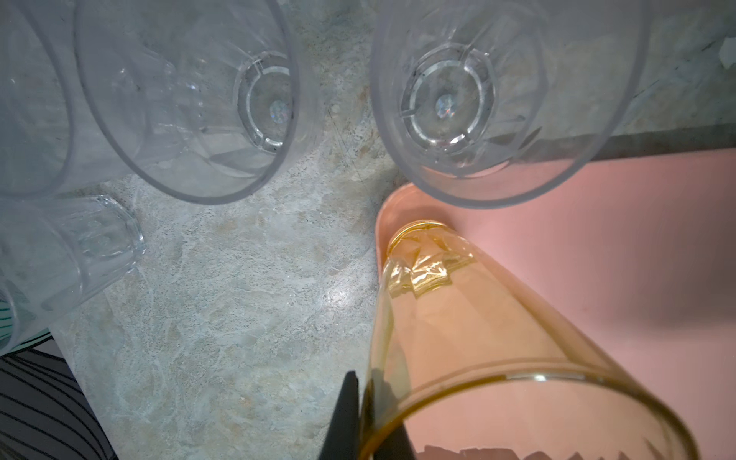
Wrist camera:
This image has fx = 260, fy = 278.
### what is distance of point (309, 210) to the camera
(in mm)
197 millimetres

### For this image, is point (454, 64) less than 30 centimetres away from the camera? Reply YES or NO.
YES

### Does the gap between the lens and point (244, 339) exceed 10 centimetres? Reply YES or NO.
YES

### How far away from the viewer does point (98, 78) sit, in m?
0.099 metres

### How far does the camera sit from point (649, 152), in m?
0.163 metres

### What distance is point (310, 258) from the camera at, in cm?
21.0 centimetres

